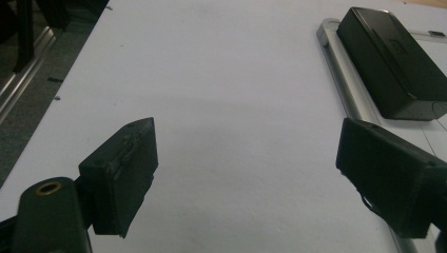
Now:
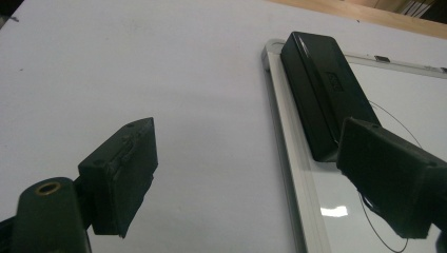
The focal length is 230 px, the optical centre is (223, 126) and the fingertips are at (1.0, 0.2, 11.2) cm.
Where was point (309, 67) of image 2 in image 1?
[371, 34]
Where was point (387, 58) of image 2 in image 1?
[441, 33]
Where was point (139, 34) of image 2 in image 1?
[209, 17]
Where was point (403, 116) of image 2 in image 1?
out of view
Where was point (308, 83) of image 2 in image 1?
[372, 49]
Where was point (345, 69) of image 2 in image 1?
[406, 37]
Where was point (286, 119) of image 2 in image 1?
[352, 84]
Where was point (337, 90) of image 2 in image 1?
[402, 54]
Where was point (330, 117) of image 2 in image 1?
[399, 76]
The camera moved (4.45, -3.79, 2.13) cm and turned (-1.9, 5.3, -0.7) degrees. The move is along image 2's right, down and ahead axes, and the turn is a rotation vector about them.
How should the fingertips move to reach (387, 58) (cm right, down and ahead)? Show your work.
In image 1: (441, 33)
Lens distortion: small
With the camera's turn undone = (441, 33) rotated by (1.9, -5.3, 0.7) degrees = (407, 34)
Shift in y = 34 - 58 = -24 px
Pixels from centre = 34 - 126 = -92 px
Depth = (focal length × move down - pixels from centre × move ahead) / shift = (230 × (-3.79) - (-92) × 2.13) / (-24) = (-871.7 - (-195.96)) / (-24) = -675.74 / (-24) = 28.2 cm
Right of the camera ≈ 20.4 cm
Down from the camera ≈ -8.5 cm
Offset = (right, down, depth) - fingertips = (20.4, -8.5, 28.2) - (1.0, 0.2, 11.2) = (19.4, -8.7, 17.0) cm
Is that point where the fingertips would close? no
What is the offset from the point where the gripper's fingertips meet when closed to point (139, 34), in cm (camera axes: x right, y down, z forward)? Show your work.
In image 1: (209, 17)
Lens distortion: small
With the camera's turn undone = (209, 17) rotated by (1.9, -5.3, 0.7) degrees = (188, 6)
Shift in x = 188 - 139 = 49 px
Pixels from centre = 188 - 223 = -35 px
Depth = (focal length × move right - pixels from centre × move ahead) / shift = (230 × 4.45 - (-35) × 2.13) / 49 = (1023.5 - (-74.55)) / 49 = 1098.05 / 49 = 22.4 cm
Right of the camera ≈ -8.3 cm
Down from the camera ≈ -9.1 cm
Offset = (right, down, depth) - fingertips = (-8.3, -9.1, 22.4) - (1.0, 0.2, 11.2) = (-9.3, -9.3, 11.2) cm
Is that point where the fingertips would close? no
